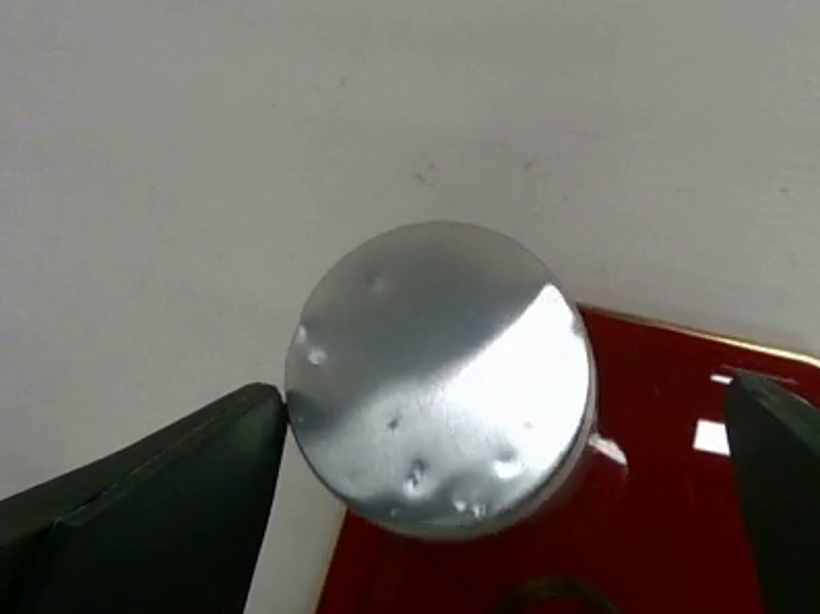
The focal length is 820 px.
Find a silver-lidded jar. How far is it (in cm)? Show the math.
Location: (440, 366)
Edge pixels: (439, 222), (439, 538)
Size in pixels = 538 - 222 = 316 px
Actual size: about 6.1 cm
Distance from the camera = focal length * actual size / size in pixels = 820 * 6.1 / 316 = 15.8 cm
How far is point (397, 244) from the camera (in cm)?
16.1
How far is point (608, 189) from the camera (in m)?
0.320
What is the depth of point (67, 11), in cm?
38.4
